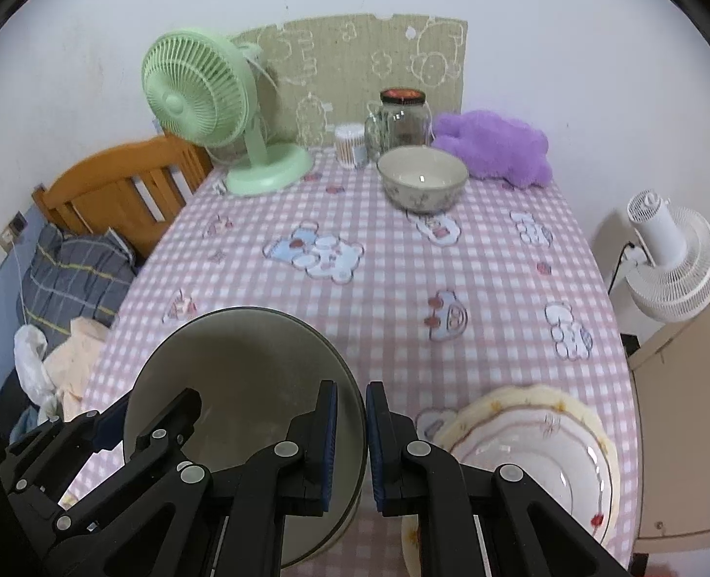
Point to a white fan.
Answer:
[667,268]

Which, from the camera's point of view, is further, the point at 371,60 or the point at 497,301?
the point at 371,60

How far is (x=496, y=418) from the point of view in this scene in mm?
197

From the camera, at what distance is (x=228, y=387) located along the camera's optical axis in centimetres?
14.1

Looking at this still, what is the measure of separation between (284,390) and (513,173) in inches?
19.85

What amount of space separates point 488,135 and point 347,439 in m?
0.505

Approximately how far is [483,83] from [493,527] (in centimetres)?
60.4

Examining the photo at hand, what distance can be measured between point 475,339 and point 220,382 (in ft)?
0.823

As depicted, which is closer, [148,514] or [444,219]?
[148,514]

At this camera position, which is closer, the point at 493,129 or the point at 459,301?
the point at 459,301

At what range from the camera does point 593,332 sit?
28.3 centimetres

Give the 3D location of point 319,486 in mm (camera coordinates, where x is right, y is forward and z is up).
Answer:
(-9, 62, -49)

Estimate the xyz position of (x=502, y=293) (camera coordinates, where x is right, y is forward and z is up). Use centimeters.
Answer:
(17.6, 32.8, -0.4)

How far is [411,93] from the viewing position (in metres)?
0.400

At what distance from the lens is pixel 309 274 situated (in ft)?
1.194

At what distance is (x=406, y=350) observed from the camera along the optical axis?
294 millimetres

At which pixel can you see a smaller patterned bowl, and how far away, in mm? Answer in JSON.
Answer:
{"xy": [422, 175], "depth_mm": 422}

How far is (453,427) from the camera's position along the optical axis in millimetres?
207

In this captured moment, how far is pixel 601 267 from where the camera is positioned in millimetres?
676
